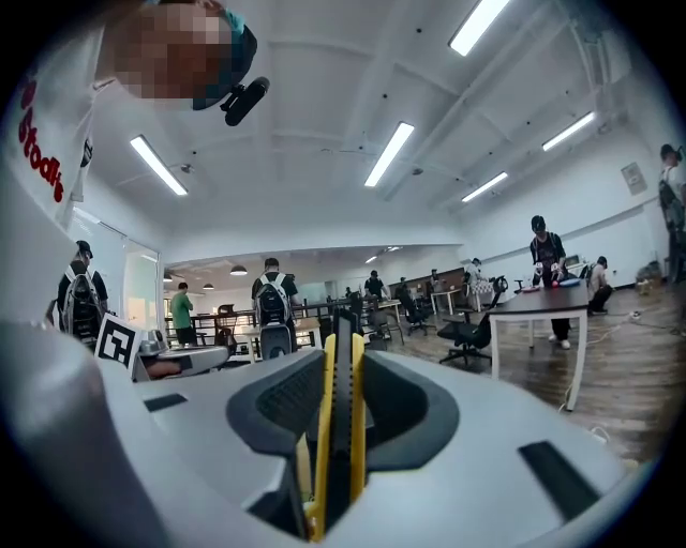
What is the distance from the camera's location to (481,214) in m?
3.55

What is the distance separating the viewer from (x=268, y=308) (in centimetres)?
150.2

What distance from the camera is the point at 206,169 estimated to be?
2223 millimetres

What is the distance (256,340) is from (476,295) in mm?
5426

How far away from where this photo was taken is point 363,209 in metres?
3.71

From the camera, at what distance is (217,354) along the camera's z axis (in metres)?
0.18

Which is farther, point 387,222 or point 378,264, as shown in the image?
point 378,264

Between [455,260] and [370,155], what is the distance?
170.29 inches

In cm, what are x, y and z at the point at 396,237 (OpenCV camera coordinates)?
(127.4, -84.2, 376.1)

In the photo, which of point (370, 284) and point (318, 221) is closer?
point (318, 221)

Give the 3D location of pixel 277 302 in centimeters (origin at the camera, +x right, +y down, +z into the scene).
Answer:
(-65.6, 30.4, 152.4)

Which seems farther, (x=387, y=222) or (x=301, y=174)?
(x=387, y=222)

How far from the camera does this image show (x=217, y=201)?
2.92 meters

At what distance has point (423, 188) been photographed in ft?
11.71

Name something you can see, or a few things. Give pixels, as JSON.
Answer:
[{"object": "knife", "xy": [341, 419]}]

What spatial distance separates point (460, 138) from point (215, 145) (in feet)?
13.77

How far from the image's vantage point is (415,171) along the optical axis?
216.1 cm

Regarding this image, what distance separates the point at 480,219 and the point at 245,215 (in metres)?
5.95
